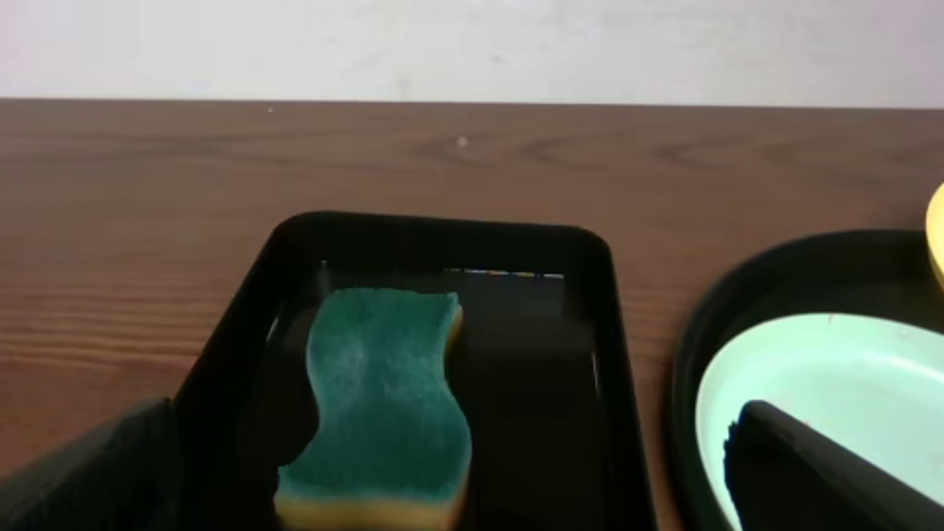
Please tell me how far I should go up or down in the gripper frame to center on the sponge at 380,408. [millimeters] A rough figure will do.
119 down
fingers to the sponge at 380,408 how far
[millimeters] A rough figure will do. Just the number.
179
